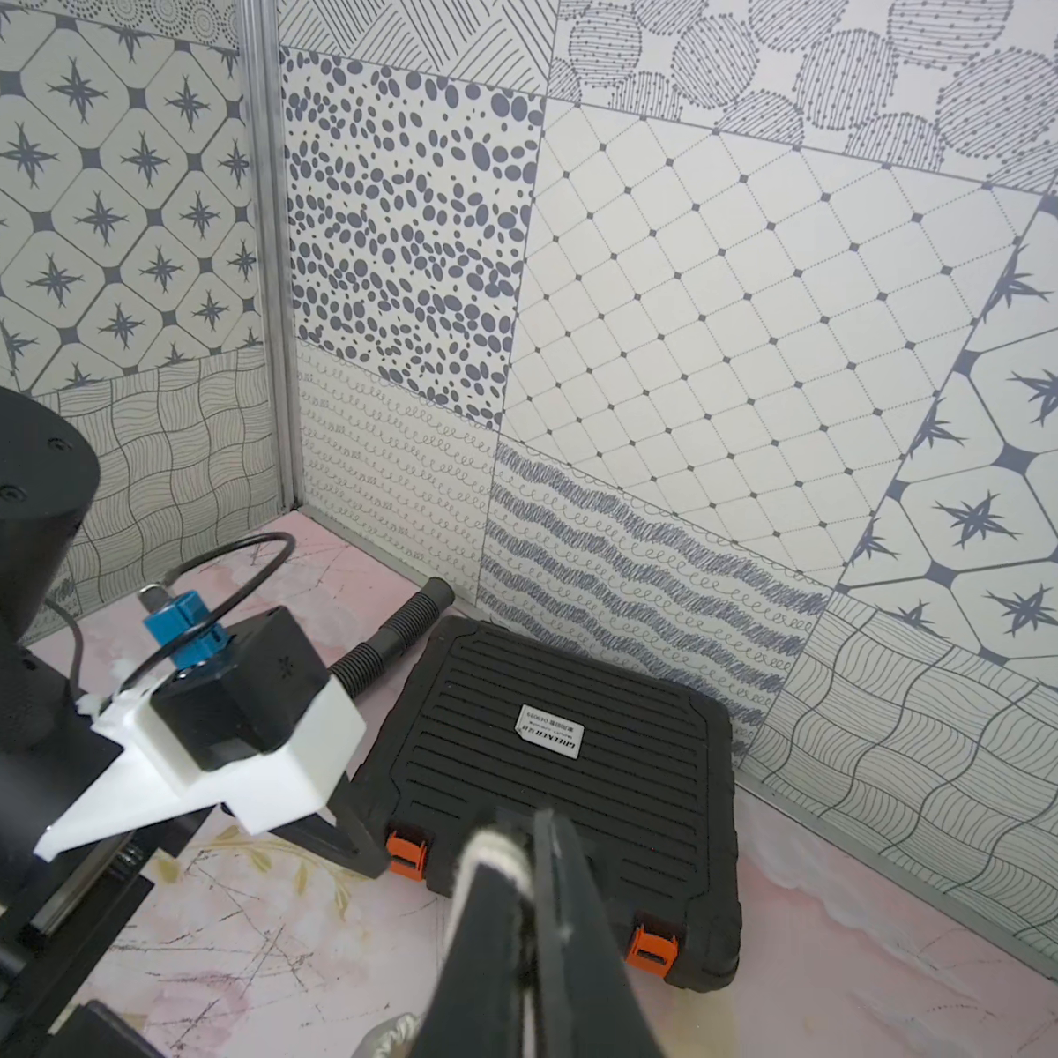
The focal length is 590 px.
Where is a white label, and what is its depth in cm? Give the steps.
Location: (540, 725)
Endpoints: (517, 720), (581, 743)
Apparent size = sqrt((581 - 517)^2 + (743 - 720)^2) = 68 px
Actual size: about 7.1 cm
Distance = focal length * actual size / apparent size = 590 * 7.1 / 68 = 61.6 cm
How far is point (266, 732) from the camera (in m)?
0.147
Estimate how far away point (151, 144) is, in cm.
66.5
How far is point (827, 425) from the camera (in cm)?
54.4
